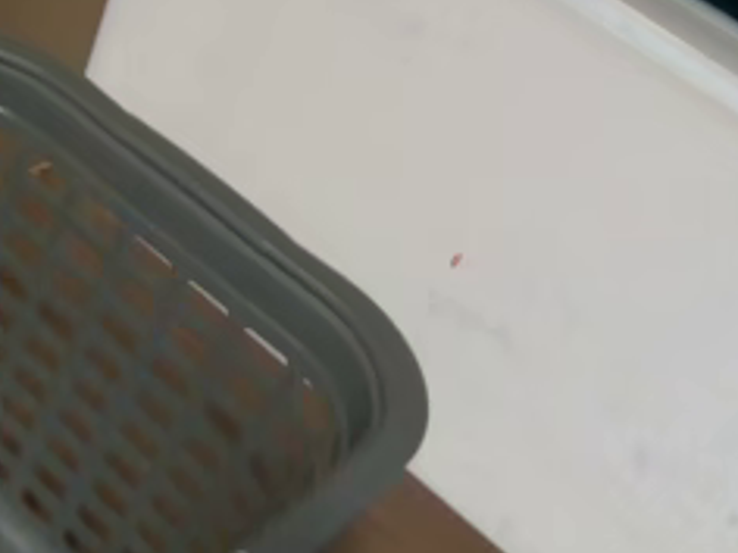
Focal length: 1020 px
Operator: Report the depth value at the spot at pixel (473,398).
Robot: ~73.4 cm
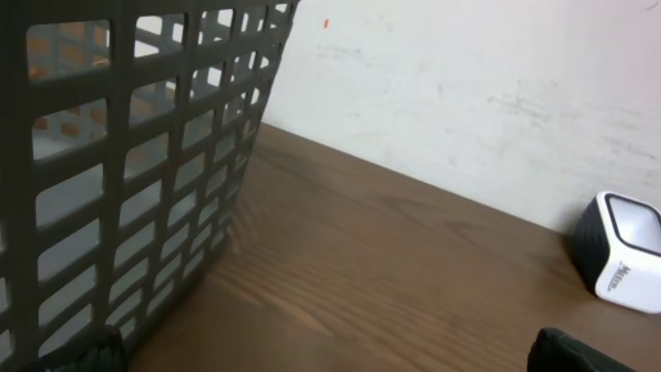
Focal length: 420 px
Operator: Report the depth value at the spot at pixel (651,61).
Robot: ~49.8 cm
